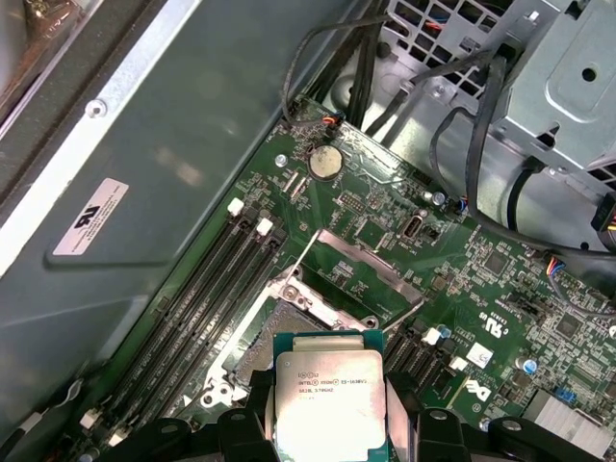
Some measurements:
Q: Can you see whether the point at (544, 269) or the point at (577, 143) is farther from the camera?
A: the point at (544, 269)
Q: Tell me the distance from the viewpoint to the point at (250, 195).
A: around 23.7 centimeters
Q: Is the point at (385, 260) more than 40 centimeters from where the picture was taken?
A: no
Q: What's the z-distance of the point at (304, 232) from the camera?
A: around 23.6 centimeters
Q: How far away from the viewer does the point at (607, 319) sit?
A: around 23.3 centimeters
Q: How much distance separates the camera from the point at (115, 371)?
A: around 23.1 centimeters
